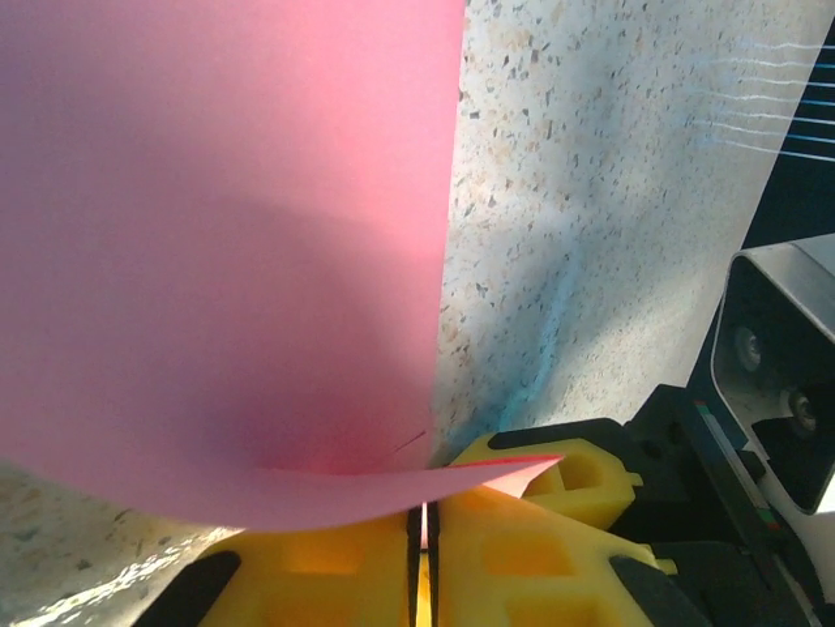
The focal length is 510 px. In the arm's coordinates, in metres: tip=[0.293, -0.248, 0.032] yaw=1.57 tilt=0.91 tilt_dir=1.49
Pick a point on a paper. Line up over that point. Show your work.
Paper: pixel (225, 169)
Going straight down, the gripper lands at: (349, 450)
Error right in the image ≈ -0.015 m
Error up in the image ≈ 0.061 m
Image right, in the arm's axes = (cos(yaw), sin(yaw)) = (cos(1.57), sin(1.57)) = (0.001, 1.000)
Image up, in the arm's axes = (-sin(yaw), cos(yaw)) = (-1.000, 0.001)
Move = error right * image right + error up * image up = -0.015 * (0.001, 1.000) + 0.061 * (-1.000, 0.001) = (-0.061, -0.015) m
New position = tip + move = (0.293, -0.248) + (-0.061, -0.015) = (0.232, -0.263) m
Distance to move = sqrt((-0.061)^2 + (-0.015)^2) = 0.063 m
Lined up before the move (within 0.02 m)? 0.063 >= 0.02, so no
